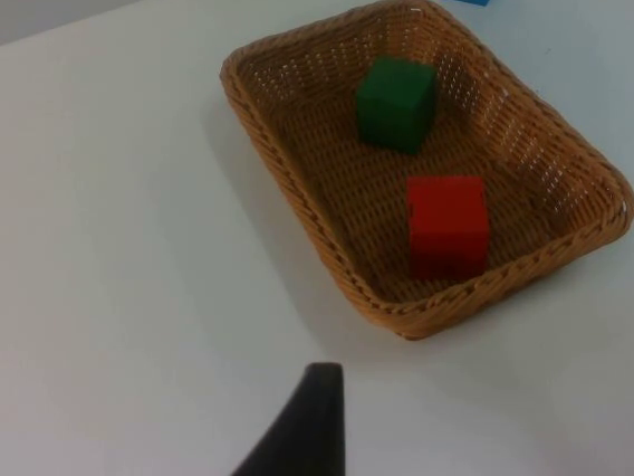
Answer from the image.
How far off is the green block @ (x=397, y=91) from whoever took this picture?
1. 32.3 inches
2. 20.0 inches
2
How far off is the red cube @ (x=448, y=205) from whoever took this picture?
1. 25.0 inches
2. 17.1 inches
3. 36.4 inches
2
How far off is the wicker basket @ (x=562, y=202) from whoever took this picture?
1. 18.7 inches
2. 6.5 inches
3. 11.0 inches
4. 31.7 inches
1
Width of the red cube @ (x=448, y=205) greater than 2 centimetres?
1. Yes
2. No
1
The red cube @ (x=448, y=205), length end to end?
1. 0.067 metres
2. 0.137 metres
1
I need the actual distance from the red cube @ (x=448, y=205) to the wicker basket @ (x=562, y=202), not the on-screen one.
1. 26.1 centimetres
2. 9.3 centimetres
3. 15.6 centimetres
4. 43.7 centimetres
2
